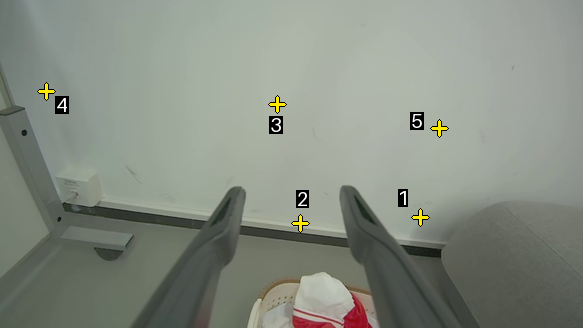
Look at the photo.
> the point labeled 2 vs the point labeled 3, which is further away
point labeled 2
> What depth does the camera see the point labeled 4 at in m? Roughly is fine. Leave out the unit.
0.54
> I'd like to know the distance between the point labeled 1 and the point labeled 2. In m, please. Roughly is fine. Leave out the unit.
0.38
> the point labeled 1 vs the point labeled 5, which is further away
point labeled 1
